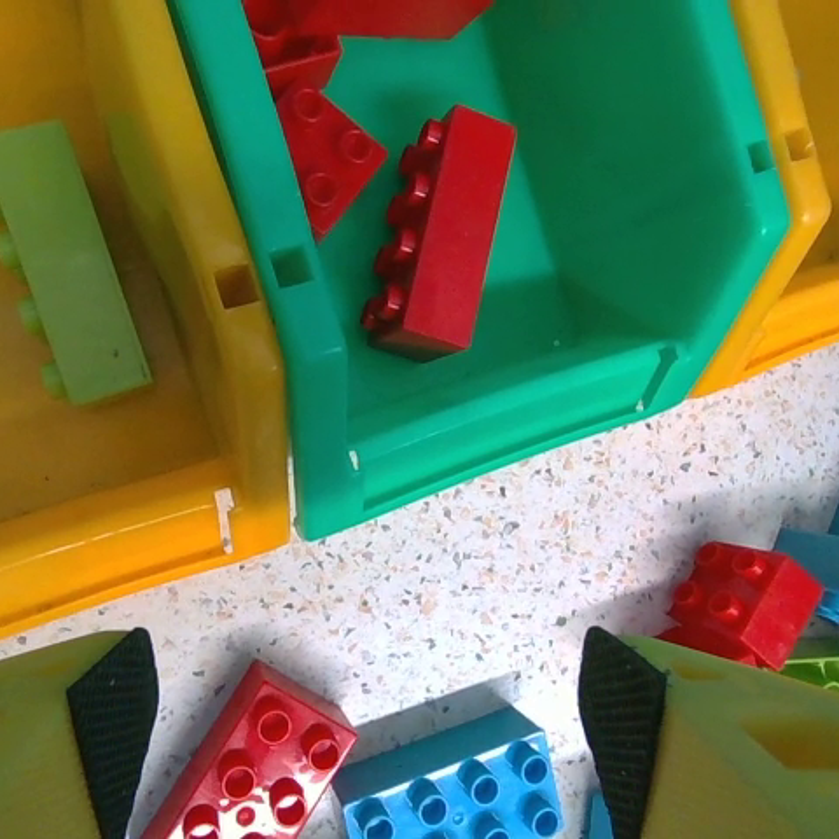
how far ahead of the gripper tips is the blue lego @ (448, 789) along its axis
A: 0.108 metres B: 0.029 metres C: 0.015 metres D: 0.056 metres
D
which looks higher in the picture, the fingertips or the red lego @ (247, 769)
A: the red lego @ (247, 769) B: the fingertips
B
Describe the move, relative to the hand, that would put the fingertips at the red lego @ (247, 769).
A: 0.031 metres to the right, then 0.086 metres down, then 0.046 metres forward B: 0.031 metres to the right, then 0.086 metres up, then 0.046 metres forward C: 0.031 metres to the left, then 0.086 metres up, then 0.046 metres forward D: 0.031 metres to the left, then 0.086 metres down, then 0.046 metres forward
D
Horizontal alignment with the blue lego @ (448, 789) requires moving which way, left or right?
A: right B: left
A
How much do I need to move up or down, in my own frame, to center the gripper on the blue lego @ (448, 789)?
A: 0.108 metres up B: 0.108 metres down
B
